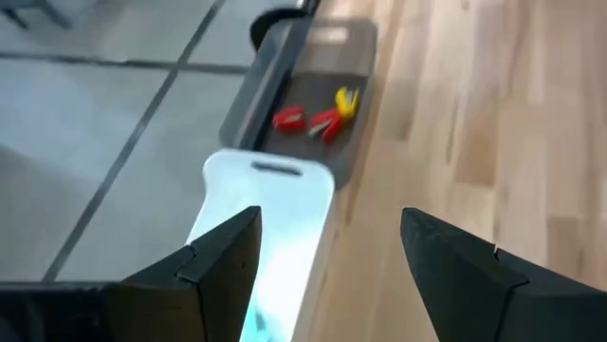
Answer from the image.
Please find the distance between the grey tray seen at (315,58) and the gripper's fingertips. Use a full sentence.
The distance from the fingertips to the grey tray is 0.396 m.
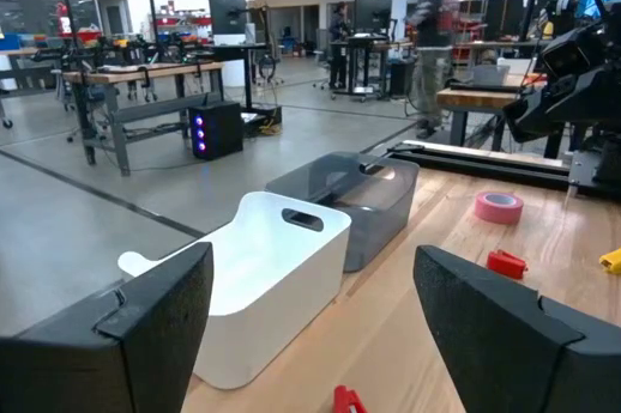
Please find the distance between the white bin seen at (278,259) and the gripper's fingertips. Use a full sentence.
The distance from the fingertips to the white bin is 0.348 m.
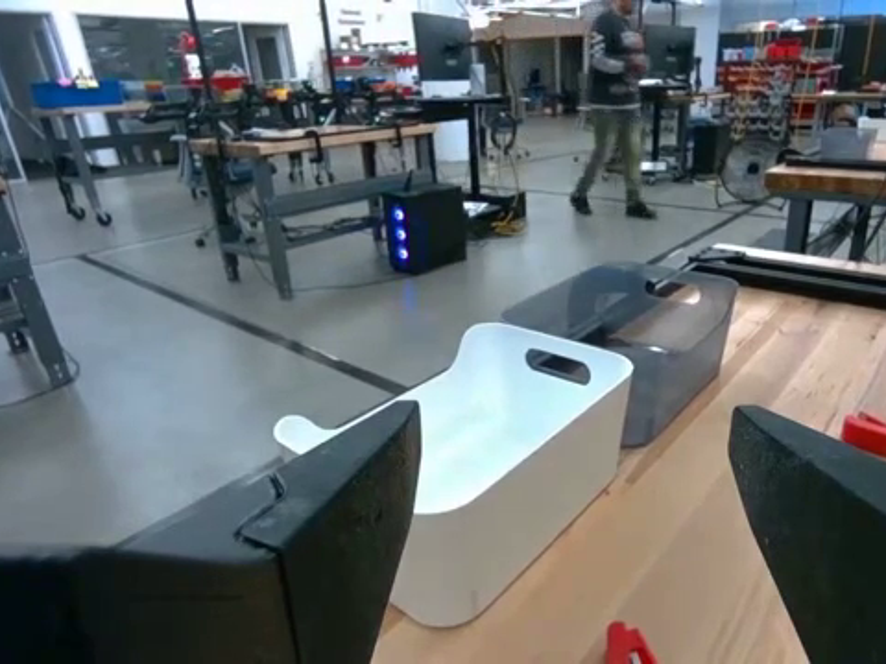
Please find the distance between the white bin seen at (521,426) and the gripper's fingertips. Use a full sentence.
The distance from the fingertips to the white bin is 0.348 m.
